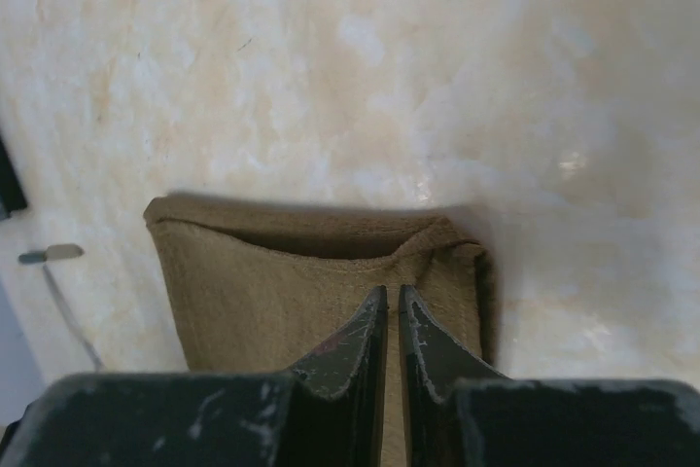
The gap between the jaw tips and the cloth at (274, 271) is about 114 millimeters.
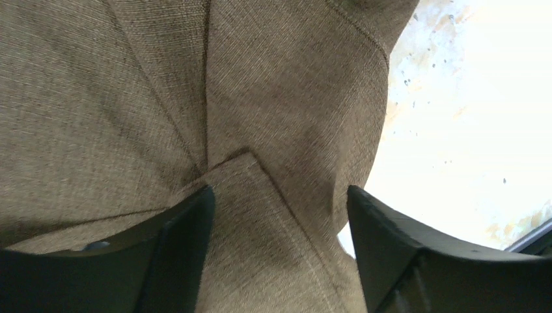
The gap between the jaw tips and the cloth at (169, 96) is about 78 millimeters.
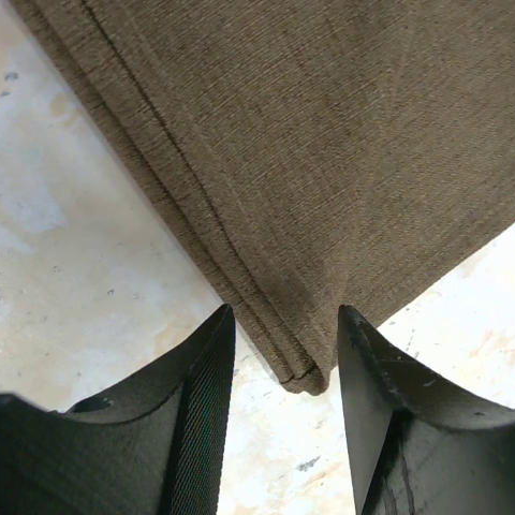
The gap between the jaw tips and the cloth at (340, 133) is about 65 millimeters.
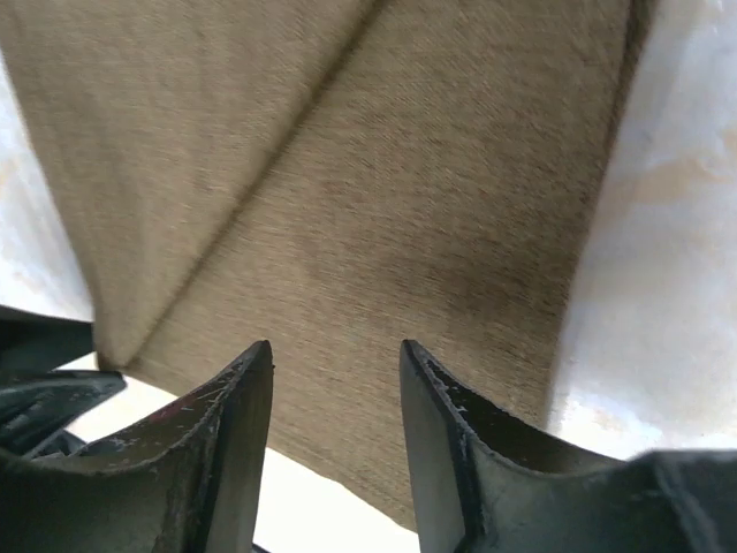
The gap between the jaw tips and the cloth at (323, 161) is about 58 millimeters.
